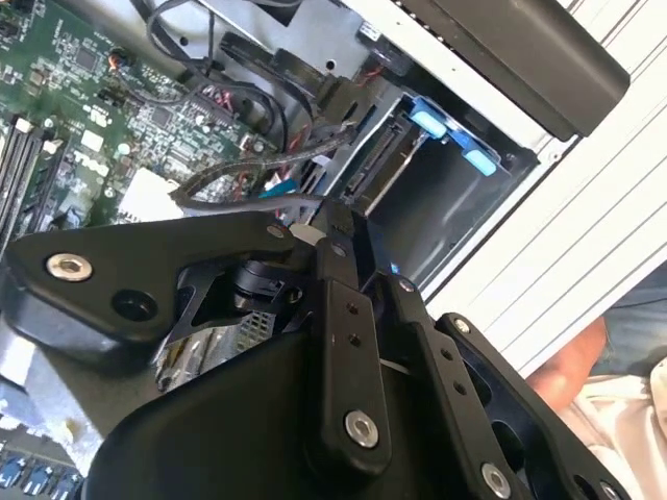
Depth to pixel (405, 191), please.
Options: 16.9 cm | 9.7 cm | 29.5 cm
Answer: 29.5 cm
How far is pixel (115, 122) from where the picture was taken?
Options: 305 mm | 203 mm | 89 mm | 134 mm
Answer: 305 mm
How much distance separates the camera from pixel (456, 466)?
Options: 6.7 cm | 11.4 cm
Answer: 6.7 cm
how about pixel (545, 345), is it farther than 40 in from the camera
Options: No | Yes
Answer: No
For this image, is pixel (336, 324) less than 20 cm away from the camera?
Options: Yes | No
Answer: Yes
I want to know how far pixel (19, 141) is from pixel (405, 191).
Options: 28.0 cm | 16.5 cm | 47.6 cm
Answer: 28.0 cm
